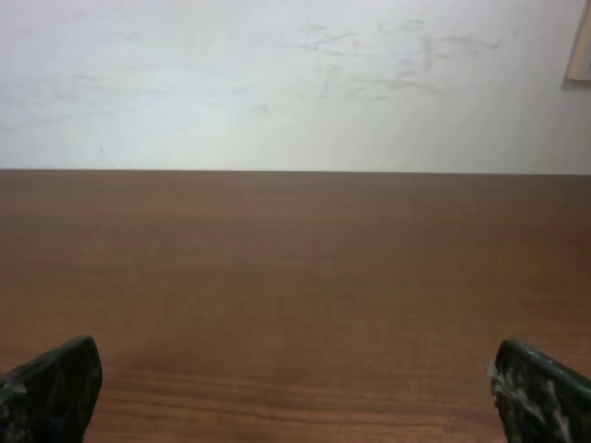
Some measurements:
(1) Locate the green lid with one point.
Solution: Not in view.
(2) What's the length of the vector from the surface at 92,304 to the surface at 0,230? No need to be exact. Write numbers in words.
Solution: Twenty-two centimetres.
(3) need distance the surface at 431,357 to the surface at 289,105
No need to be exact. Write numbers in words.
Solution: Forty centimetres.
